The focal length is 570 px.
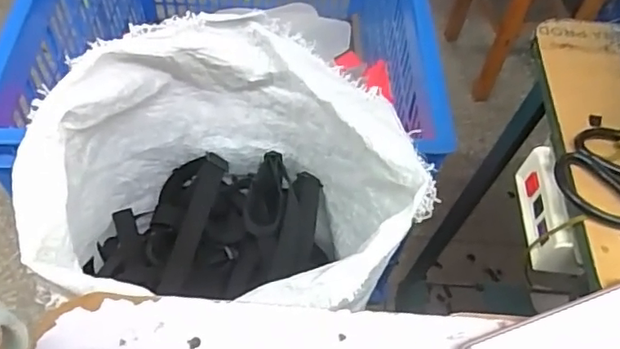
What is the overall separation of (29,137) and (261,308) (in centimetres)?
26.9

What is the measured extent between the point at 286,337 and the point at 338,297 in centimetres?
7.0

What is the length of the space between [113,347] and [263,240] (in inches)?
11.41

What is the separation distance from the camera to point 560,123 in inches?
21.23

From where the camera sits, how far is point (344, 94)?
56.8cm

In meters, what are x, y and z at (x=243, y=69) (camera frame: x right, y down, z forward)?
(-0.071, -0.112, 0.613)

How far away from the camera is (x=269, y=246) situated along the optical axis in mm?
680

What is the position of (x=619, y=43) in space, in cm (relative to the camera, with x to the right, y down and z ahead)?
(32.9, -13.9, 61.0)

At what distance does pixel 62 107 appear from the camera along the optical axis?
533 mm

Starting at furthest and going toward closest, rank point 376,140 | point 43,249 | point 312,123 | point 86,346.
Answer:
point 312,123 → point 376,140 → point 43,249 → point 86,346

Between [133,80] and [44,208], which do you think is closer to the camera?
[44,208]

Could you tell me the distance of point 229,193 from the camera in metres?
0.704

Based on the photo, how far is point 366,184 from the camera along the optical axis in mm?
605

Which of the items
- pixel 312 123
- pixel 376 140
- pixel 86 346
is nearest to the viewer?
pixel 86 346

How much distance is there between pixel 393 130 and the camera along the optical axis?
0.552 m

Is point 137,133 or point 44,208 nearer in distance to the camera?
point 44,208

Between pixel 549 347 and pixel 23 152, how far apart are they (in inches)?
17.86

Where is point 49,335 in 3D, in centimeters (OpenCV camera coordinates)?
(-18.1, 11.2, 40.0)

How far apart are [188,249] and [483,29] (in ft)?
4.471

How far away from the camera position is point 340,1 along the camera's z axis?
1.446 metres

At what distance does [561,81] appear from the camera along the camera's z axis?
1.889ft

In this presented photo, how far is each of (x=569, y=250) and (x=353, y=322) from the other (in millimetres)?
201

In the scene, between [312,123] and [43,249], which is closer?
[43,249]
